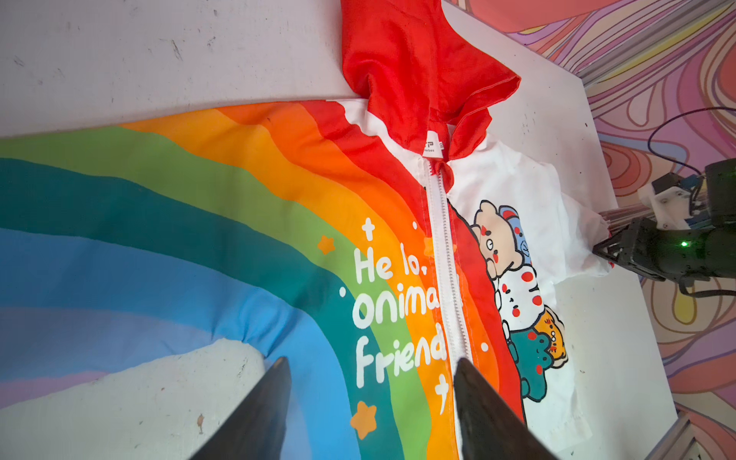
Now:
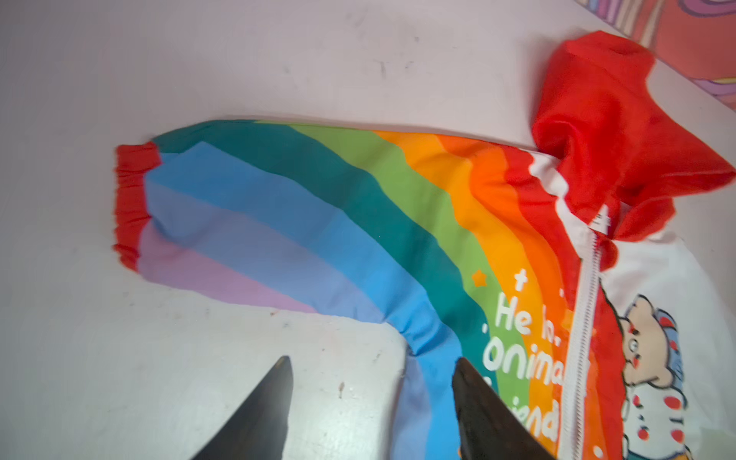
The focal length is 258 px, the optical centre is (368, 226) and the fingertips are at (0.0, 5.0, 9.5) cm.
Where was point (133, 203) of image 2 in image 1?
out of view
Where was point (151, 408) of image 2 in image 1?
out of view
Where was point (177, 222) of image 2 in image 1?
out of view
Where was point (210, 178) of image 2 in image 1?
out of view
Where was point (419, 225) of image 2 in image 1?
[222, 216]
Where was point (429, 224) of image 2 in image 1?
[232, 210]
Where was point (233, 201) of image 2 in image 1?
out of view
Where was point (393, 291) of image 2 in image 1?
[214, 301]
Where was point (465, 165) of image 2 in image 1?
[258, 133]
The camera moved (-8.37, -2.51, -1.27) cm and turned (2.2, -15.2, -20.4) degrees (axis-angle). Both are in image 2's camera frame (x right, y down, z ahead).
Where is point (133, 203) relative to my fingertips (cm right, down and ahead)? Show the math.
In image 1: out of view, so can't triangulate
Depth by eye ≈ 15.6 cm
Right of the camera = (x - centre x) · depth / focal length = (133 - 368) · 15.6 / 258 = -14.2 cm
Down from the camera = (y - centre y) · depth / focal length = (203 - 226) · 15.6 / 258 = -1.4 cm
From the fingertips = (right, down, depth) - fingertips = (-14.2, -1.4, 15.6) - (0.0, 5.0, 9.5) = (-14.2, -6.4, 6.1) cm
Between the fingers? no
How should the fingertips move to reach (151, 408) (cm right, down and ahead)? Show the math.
In image 1: out of view, so can't triangulate
Depth by eye ≈ 15.9 cm
Right of the camera ≈ -13.5 cm
Down from the camera ≈ 10.5 cm
From the fingertips = (right, down, depth) - fingertips = (-13.5, 10.5, 15.9) - (0.0, 5.0, 9.5) = (-13.5, 5.5, 6.4) cm
Between the fingers? no
